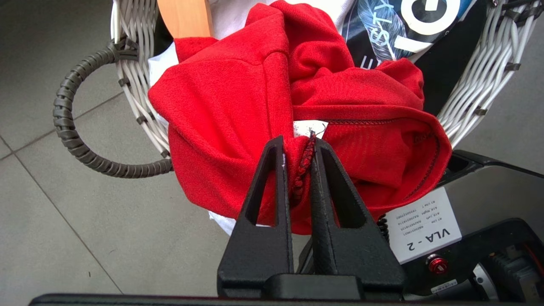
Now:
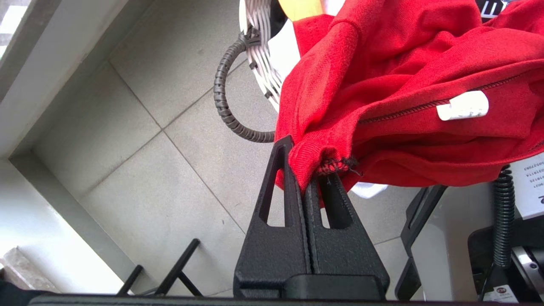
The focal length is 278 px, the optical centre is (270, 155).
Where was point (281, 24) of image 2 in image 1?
[167, 43]
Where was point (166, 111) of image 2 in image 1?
[23, 130]
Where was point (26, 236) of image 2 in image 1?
out of view
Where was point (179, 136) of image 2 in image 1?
[39, 163]
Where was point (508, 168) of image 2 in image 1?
[384, 217]
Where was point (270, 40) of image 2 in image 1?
[152, 58]
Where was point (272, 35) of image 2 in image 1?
[155, 53]
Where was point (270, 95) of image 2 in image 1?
[144, 121]
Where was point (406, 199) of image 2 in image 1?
[299, 245]
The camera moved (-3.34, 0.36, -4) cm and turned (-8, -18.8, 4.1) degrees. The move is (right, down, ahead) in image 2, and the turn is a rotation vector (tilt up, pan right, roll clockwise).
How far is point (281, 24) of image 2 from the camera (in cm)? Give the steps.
In image 1: (167, 43)
Lens distortion: small
Corrected for the turn = (167, 43) rotated by (8, 18.8, -4.1) degrees = (250, 9)
Disparity in x = 250 - 281 = -31 px
Pixels from centre = 250 - 270 = -20 px
Depth = (focal length * move right - pixels from centre * move ahead) / disparity = (278 * (-3.34) - (-20) * (-4)) / (-31) = (-928.52 - 80) / (-31) = -1008.52 / (-31) = 32.5 cm
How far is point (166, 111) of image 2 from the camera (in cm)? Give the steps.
In image 1: (23, 130)
Lens distortion: small
Corrected for the turn = (23, 130) rotated by (8, 18.8, -4.1) degrees = (148, 110)
Disparity in x = 148 - 166 = -18 px
Pixels from centre = 148 - 270 = -122 px
Depth = (focal length * move right - pixels from centre * move ahead) / disparity = (278 * (-3.34) - (-122) * (-4)) / (-18) = (-928.52 - 488) / (-18) = -1416.52 / (-18) = 78.7 cm
